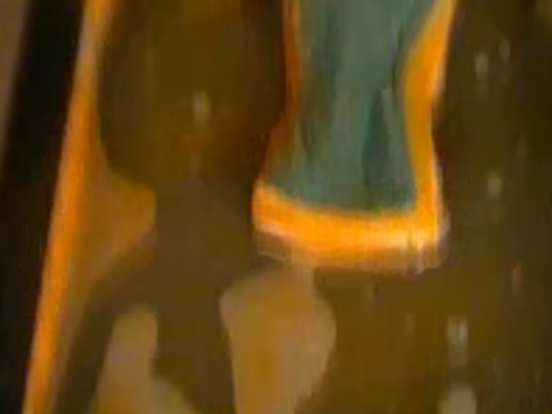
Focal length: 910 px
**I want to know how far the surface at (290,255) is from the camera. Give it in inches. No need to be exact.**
approx. 12 in

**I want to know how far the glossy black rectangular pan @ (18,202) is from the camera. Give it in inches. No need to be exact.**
approx. 12 in

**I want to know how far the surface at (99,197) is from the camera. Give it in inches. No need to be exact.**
approx. 12 in

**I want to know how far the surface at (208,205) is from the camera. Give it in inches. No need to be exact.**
approx. 12 in

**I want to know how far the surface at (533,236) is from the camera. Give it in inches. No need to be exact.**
approx. 11 in

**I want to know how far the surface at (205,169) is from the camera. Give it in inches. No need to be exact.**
approx. 12 in

